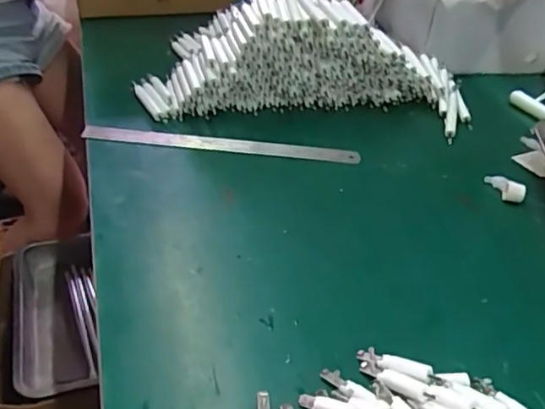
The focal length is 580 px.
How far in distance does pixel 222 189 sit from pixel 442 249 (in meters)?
0.241

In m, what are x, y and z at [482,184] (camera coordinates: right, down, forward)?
(0.245, -0.023, 0.680)

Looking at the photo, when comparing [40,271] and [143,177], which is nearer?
[143,177]

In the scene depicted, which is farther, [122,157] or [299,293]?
[122,157]

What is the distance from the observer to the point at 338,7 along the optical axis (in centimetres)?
79.6

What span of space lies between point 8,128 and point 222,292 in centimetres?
73.6

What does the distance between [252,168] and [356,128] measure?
167 millimetres

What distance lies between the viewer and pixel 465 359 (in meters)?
0.459

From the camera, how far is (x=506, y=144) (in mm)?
752

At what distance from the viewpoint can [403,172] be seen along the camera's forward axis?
69.1 centimetres

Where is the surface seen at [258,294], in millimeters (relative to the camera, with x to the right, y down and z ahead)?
(-12, 79, 513)

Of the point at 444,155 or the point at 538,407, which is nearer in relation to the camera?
the point at 538,407

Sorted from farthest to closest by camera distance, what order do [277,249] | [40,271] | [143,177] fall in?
1. [40,271]
2. [143,177]
3. [277,249]

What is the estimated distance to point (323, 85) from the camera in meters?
0.784

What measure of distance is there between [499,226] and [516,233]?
1.9 centimetres

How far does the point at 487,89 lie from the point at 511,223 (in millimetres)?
341

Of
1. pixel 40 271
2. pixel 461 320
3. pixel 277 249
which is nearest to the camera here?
pixel 461 320

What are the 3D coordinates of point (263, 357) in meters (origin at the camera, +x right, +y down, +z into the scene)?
(-0.007, 0.121, 0.462)

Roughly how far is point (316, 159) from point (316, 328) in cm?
26.7

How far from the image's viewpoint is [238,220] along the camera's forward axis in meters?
0.599

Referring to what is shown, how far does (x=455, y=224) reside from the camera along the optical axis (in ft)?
2.056

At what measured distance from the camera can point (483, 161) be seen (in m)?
0.711

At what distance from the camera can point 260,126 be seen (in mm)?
757
